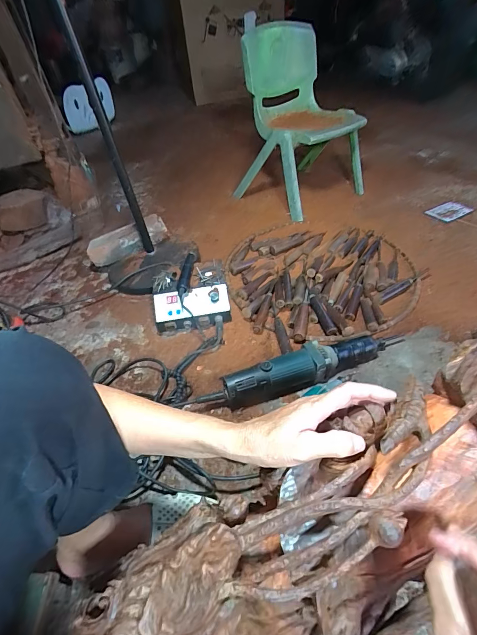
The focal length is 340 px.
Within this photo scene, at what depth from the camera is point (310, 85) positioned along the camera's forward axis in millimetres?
1124

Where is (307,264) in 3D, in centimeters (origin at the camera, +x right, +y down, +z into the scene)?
(19.5, -14.9, 95.5)

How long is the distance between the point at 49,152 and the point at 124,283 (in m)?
0.608

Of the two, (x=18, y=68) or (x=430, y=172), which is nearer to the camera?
(x=18, y=68)

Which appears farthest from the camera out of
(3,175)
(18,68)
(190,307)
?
(3,175)

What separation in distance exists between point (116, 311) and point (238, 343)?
0.382m

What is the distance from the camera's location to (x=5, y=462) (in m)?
0.188

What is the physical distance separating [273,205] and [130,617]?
3.967 feet

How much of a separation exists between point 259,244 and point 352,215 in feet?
1.225

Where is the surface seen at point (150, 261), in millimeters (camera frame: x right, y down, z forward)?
(-255, -164, 989)

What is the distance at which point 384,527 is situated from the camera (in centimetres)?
26.9

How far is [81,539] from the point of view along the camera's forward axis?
1.432 ft

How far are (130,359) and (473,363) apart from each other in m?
0.677

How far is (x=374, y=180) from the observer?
4.704ft

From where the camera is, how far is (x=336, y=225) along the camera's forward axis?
3.620 feet

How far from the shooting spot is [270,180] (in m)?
1.426

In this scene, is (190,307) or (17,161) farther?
(17,161)

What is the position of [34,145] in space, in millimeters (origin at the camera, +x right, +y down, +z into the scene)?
(-680, -575, 1135)

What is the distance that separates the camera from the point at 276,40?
39.89 inches

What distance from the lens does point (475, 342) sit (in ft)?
1.071

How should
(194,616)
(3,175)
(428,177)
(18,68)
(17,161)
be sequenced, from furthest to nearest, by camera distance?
(3,175)
(428,177)
(17,161)
(18,68)
(194,616)

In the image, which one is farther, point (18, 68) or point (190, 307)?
point (18, 68)

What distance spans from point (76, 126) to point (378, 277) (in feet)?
7.526
